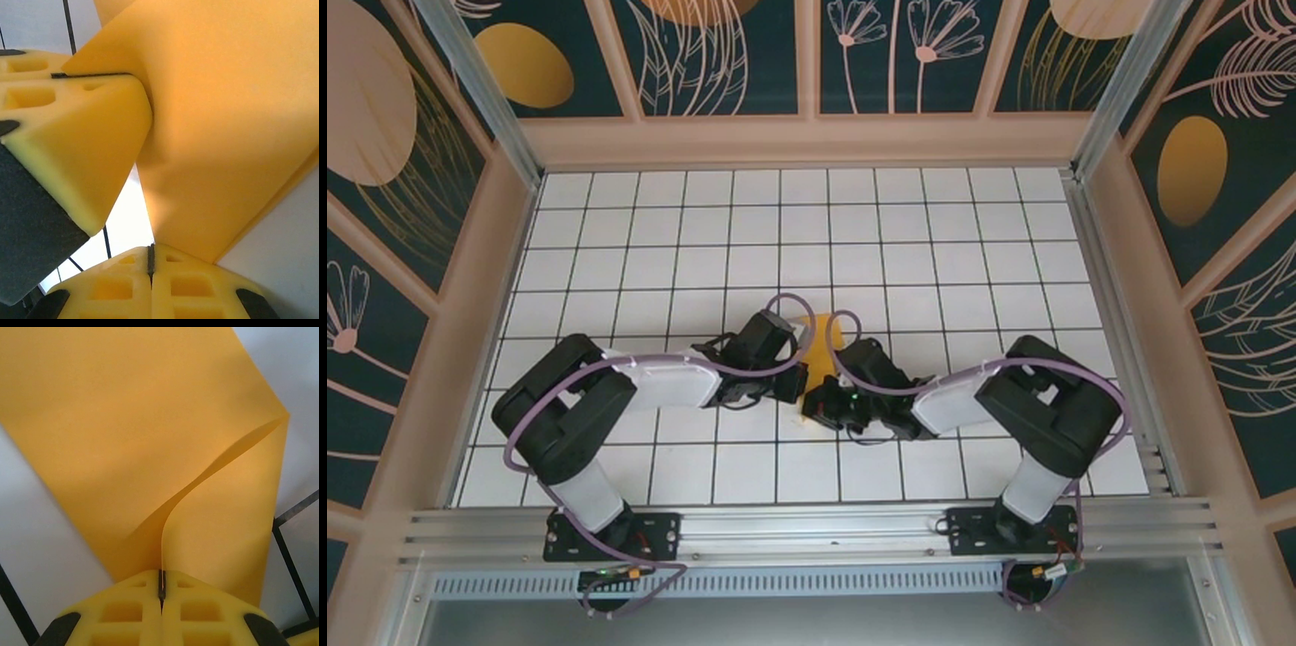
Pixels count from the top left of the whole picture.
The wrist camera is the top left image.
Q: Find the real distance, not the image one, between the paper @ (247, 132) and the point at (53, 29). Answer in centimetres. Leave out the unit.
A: 9.9
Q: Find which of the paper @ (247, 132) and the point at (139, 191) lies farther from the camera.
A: point at (139, 191)
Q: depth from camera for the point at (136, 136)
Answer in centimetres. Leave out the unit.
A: 7.1
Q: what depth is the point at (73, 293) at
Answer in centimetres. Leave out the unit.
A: 6.0
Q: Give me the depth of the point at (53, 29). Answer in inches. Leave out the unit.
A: 4.5
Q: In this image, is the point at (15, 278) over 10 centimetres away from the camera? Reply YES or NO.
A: NO
